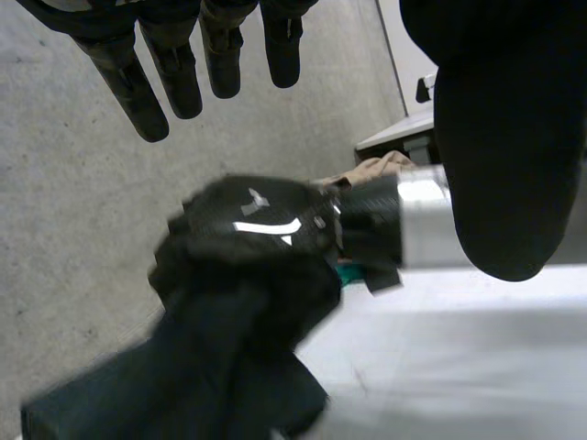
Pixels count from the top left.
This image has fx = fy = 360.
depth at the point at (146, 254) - 771 millimeters
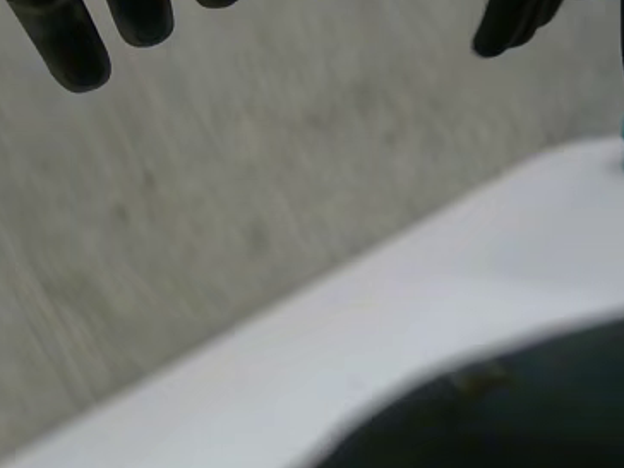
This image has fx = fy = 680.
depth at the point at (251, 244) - 691 millimeters
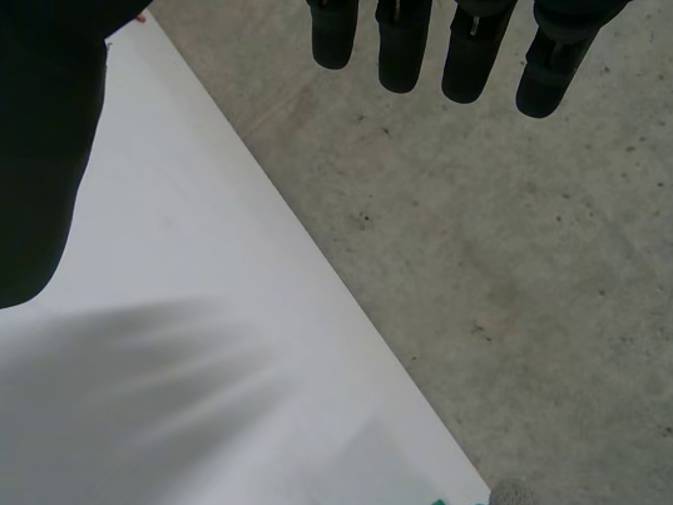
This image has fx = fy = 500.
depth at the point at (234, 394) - 282 millimeters
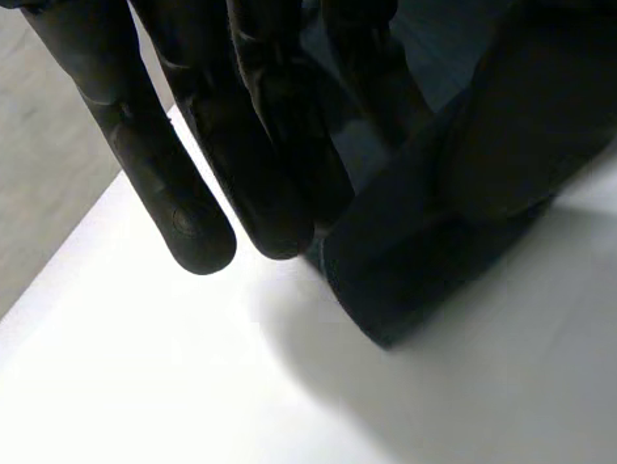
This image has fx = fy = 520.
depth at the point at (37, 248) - 558 millimeters
